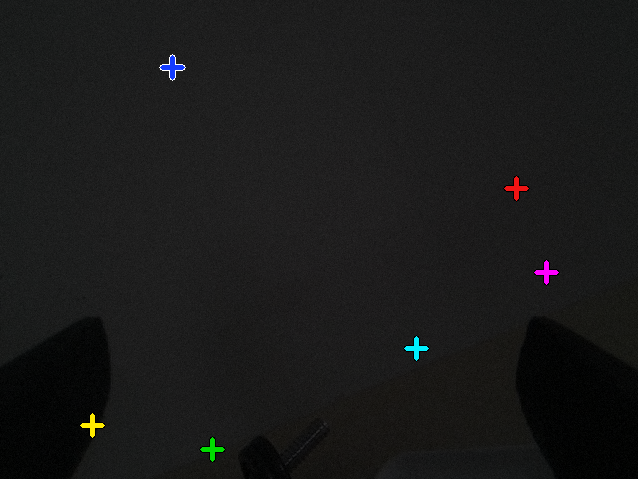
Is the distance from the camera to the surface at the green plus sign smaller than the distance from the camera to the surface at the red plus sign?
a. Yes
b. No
b
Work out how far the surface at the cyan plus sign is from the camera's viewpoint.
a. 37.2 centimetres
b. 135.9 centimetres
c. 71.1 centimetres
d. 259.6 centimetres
c
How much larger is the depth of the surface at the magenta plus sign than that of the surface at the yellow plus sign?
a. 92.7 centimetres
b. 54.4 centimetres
b
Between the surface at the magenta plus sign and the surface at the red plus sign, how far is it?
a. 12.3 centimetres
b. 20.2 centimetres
a
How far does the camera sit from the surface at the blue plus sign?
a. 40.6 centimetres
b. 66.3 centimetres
b
